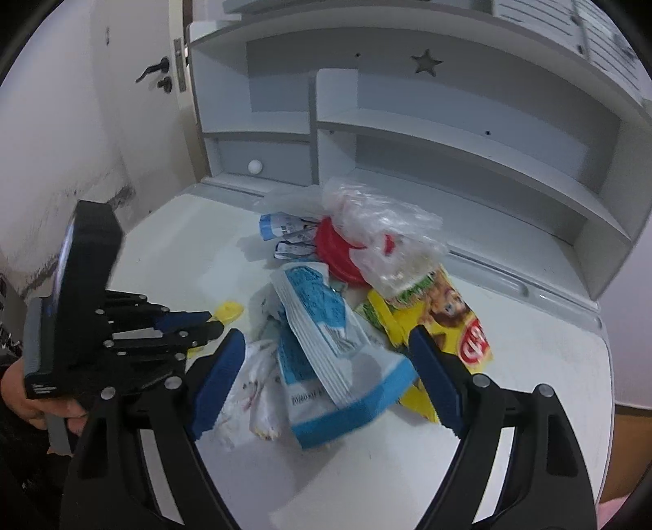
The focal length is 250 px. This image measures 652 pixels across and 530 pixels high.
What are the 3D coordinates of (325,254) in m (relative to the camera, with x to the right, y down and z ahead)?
(-0.002, -0.012, 0.235)

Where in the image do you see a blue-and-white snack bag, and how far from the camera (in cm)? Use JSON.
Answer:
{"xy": [326, 347], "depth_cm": 13.6}

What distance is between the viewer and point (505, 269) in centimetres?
26.6

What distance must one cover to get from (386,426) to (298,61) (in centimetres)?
54.6

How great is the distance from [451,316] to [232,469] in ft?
0.650

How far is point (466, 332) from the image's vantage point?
5.99 inches

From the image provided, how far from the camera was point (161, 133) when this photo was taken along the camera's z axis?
1.883ft

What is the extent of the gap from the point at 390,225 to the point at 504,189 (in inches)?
12.51

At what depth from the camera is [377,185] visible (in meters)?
0.406

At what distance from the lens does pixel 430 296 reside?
0.181 m

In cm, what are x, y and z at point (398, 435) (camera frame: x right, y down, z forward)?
(5.3, 12.5, 15.0)

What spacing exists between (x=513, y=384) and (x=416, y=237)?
168mm

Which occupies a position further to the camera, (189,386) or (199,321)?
(199,321)

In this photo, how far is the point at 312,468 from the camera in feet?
0.442

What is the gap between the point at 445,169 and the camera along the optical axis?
0.375m

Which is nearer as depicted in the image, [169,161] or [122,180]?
[169,161]

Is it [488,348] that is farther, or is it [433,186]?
[433,186]

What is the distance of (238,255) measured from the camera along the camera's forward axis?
0.289m
